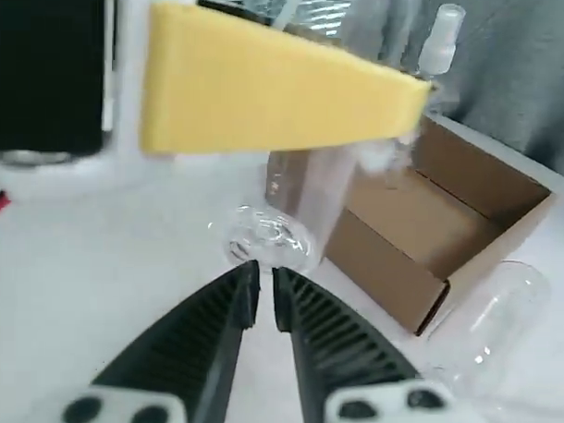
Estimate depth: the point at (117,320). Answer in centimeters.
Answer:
24 centimeters.
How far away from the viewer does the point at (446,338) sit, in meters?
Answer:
Roughly 0.26 meters from the viewpoint.
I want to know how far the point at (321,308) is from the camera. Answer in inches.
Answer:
Depth: 4 inches.
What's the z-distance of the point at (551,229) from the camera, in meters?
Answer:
It's 0.36 meters away.
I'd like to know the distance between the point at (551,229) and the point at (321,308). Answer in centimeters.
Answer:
Looks like 33 centimeters.
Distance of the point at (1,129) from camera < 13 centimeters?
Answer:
yes
